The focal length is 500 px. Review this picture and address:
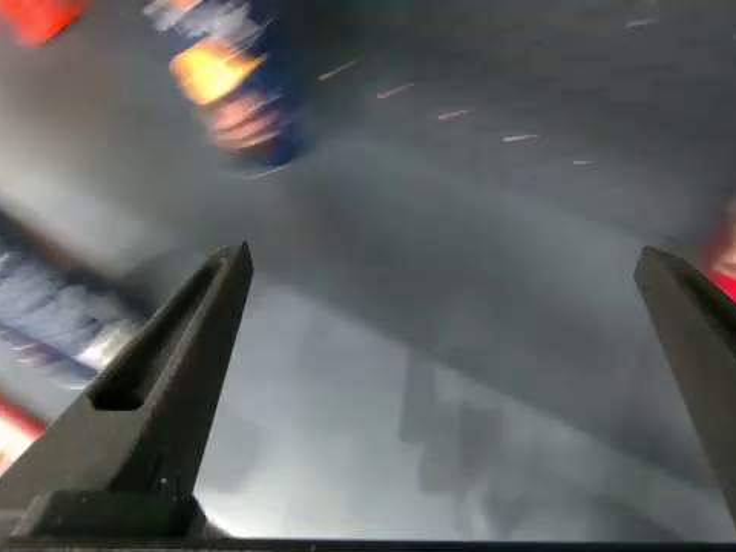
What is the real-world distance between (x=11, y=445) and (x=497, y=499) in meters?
0.297

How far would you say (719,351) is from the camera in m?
0.086

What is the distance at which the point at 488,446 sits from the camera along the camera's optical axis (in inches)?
11.61

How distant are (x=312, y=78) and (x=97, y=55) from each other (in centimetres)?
22.8

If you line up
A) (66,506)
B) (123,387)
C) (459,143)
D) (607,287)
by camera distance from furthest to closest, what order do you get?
(459,143)
(607,287)
(123,387)
(66,506)

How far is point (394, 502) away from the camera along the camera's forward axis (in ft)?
0.936

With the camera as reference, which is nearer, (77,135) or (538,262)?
(538,262)

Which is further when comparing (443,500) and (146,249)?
(146,249)

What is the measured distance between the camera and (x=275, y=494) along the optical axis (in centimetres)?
29.4

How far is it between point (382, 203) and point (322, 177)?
57 mm

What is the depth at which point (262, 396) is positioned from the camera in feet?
1.068

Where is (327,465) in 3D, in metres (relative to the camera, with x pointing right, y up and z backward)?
(-0.023, -0.112, -0.300)

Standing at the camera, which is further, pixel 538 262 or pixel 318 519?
pixel 538 262

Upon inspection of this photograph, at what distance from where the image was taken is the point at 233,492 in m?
0.298

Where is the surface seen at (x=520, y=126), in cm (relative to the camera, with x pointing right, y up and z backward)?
(12.6, 12.4, -40.4)

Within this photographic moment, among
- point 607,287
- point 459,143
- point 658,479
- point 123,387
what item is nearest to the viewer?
point 123,387

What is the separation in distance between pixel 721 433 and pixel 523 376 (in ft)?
0.767

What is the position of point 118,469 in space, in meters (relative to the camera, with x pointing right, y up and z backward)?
(-0.033, -0.026, -0.070)

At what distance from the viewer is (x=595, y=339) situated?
323 millimetres

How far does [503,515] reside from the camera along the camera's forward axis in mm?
275

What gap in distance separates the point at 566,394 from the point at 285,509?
182 mm

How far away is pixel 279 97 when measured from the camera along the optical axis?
1.211 feet

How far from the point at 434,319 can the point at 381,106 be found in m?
0.205
